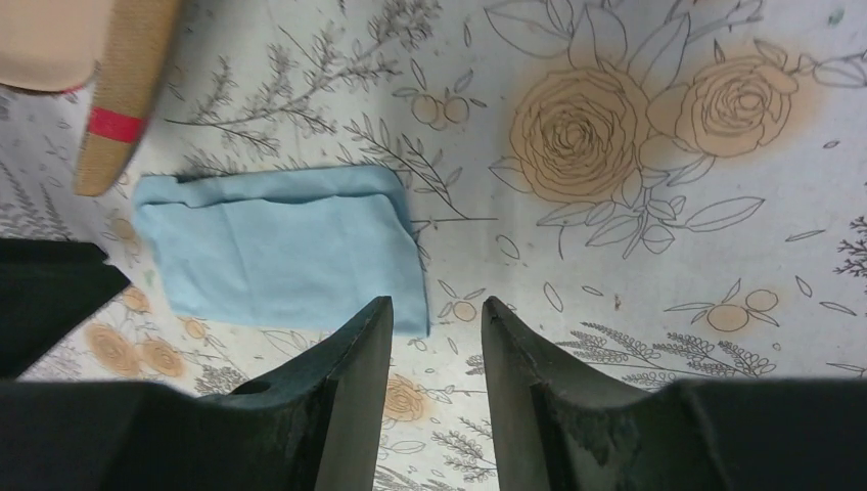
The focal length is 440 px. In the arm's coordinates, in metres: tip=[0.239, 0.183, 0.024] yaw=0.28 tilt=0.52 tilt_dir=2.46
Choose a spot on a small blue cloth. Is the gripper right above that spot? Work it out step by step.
Small blue cloth: pixel (284, 244)
Where the gripper would land: (454, 274)
Gap right in the picture ~ -0.074 m
Gap up in the picture ~ 0.003 m
Picture right, in the arm's axes = (cos(yaw), sin(yaw)) = (cos(0.28), sin(0.28)) = (0.961, 0.276)
Picture up, in the arm's axes = (-sin(yaw), cos(yaw)) = (-0.276, 0.961)
Move = gap right * picture right + gap up * picture up = -0.074 * (0.961, 0.276) + 0.003 * (-0.276, 0.961) = (-0.072, -0.018) m
New position = tip + move = (0.239, 0.183) + (-0.072, -0.018) = (0.167, 0.165) m
Length of the move = sqrt((-0.072)**2 + (-0.018)**2) = 0.074 m
Lined up (within 0.02 m)? 0.074 >= 0.02, so no
